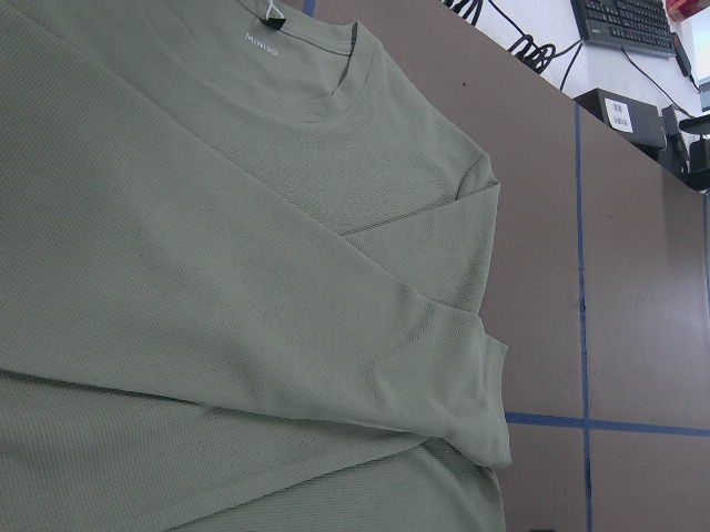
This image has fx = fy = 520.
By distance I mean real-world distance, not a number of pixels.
### What is the distance between pixel <73, 375> and pixel <303, 132>, measured point to point? Tell me briefly.
The 3D distance between pixel <73, 375> and pixel <303, 132> comes to 8.9 inches.

### How far are pixel <430, 96> and pixel <161, 340> from each other? Use a full sentence.
Measured point to point, pixel <430, 96> and pixel <161, 340> are 13.2 inches apart.

### is the camera less than 40 inches away from pixel <303, 132>
Reply YES or NO.
YES.

### What is the depth value of pixel <73, 375>? Tell me briefly.
By my estimate, pixel <73, 375> is 10.5 inches from the camera.

### Depth ordering question: pixel <80, 448> in front of pixel <199, 146> relative to the camera? Reply YES or NO.
YES.

